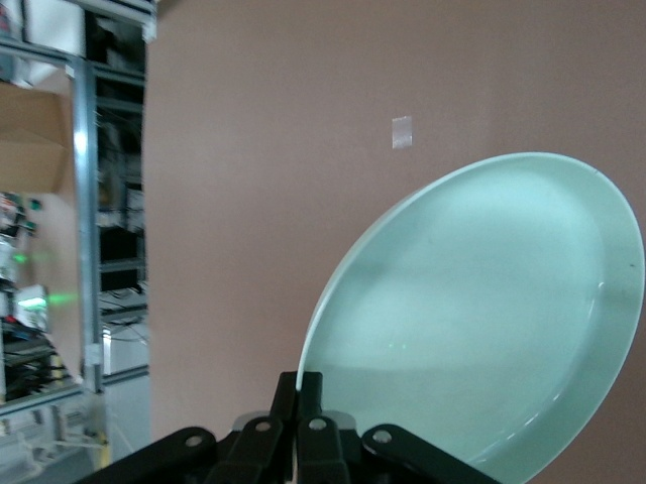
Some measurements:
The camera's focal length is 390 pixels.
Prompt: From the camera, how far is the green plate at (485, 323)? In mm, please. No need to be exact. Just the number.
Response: 177

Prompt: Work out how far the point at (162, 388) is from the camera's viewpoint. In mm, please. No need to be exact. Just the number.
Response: 894

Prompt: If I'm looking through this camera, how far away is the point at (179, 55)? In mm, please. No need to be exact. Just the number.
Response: 722

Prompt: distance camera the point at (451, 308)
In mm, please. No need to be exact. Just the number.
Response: 168

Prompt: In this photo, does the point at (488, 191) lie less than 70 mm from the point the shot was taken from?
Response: Nope

